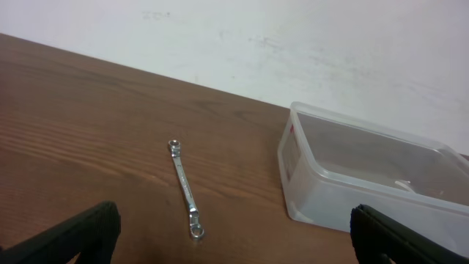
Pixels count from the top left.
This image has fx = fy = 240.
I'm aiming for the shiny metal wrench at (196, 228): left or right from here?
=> Left.
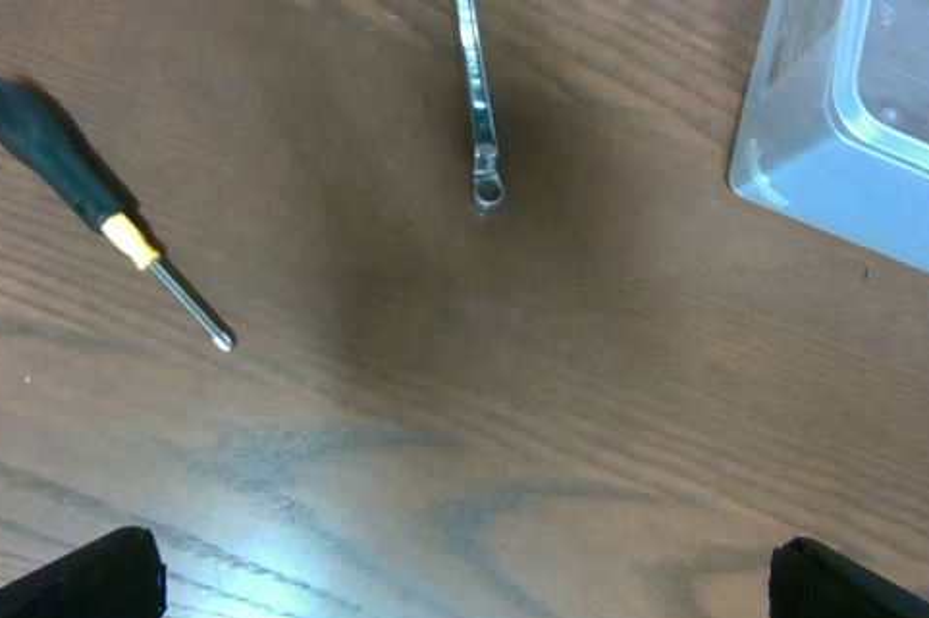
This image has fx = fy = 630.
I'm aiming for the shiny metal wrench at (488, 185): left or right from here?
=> Right.
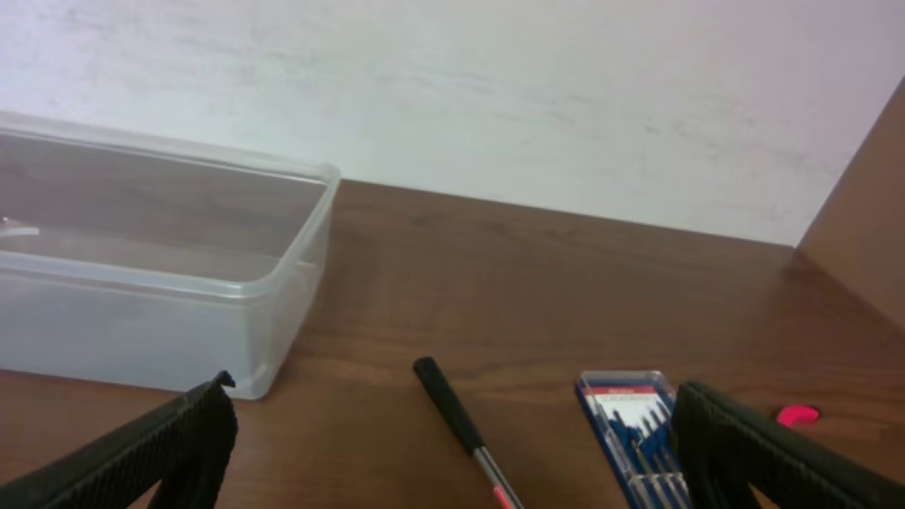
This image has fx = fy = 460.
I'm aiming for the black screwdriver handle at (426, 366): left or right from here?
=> Left.
